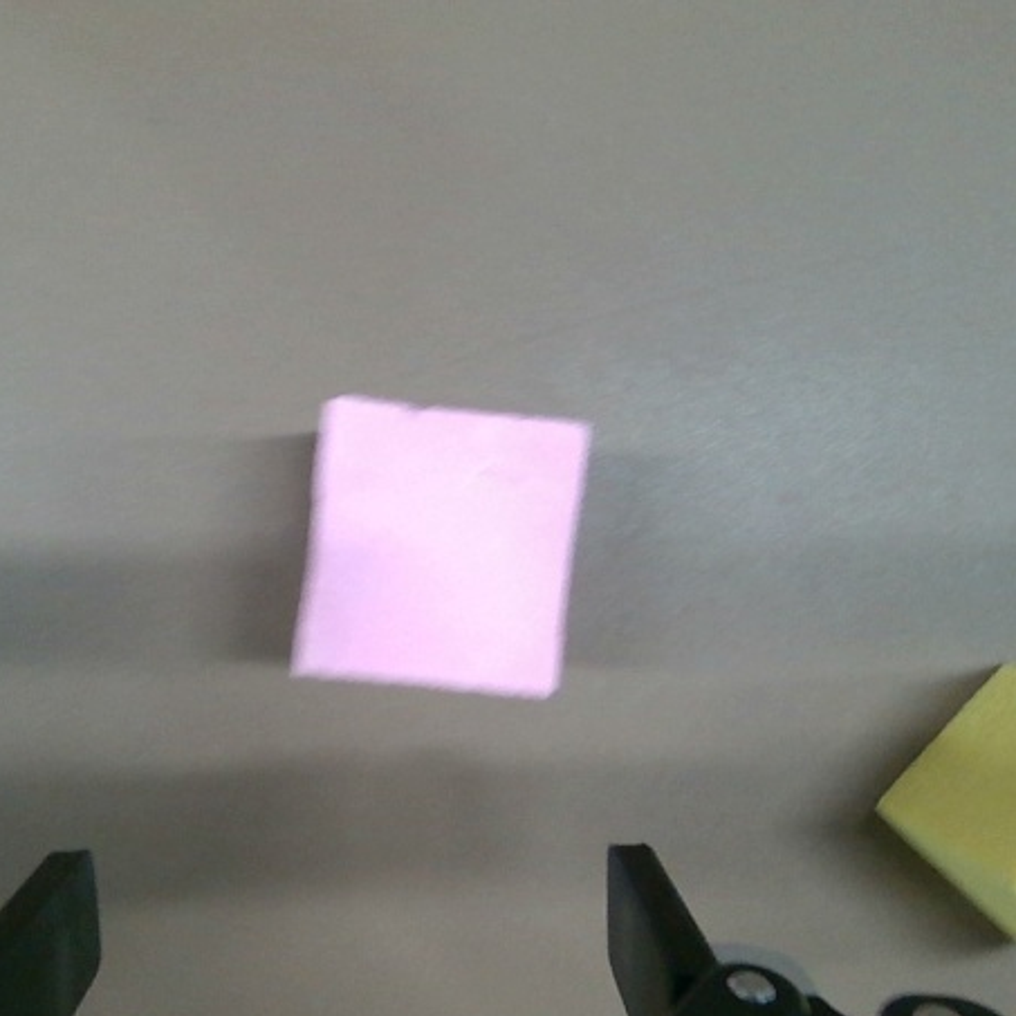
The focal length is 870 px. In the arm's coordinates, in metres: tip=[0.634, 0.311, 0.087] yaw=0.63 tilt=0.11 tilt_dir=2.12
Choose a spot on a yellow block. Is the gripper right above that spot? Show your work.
Yellow block: pixel (1014, 801)
Spot straight below the gripper: (370, 743)
Error right in the image ≈ 0.166 m
Error up in the image ≈ -0.008 m
Image right, in the arm's axes = (cos(yaw), sin(yaw)) = (cos(0.63), sin(0.63)) = (0.808, 0.589)
Image up, in the arm's axes = (-sin(yaw), cos(yaw)) = (-0.589, 0.808)
Move = error right * image right + error up * image up = 0.166 * (0.808, 0.589) + (-0.008) * (-0.589, 0.808) = (0.139, 0.091) m
Target = tip + move = (0.634, 0.311) + (0.139, 0.091) = (0.773, 0.402) m
Distance to move = sqrt(0.139^2 + 0.091^2) = 0.166 m
Lined up (within 0.02 m)? 0.166 >= 0.02, so no
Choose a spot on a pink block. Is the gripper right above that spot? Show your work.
Pink block: pixel (445, 510)
Spot straight below the gripper: (370, 743)
Error right in the image ≈ 0.019 m
Error up in the image ≈ 0.067 m
Image right, in the arm's axes = (cos(yaw), sin(yaw)) = (cos(0.63), sin(0.63)) = (0.808, 0.589)
Image up, in the arm's axes = (-sin(yaw), cos(yaw)) = (-0.589, 0.808)
Move = error right * image right + error up * image up = 0.019 * (0.808, 0.589) + 0.067 * (-0.589, 0.808) = (-0.024, 0.065) m
Target = tip + move = (0.634, 0.311) + (-0.024, 0.065) = (0.610, 0.376) m
Distance to move = sqrt((-0.024)^2 + 0.065^2) = 0.069 m
Lined up (within 0.02 m)? 0.069 >= 0.02, so no
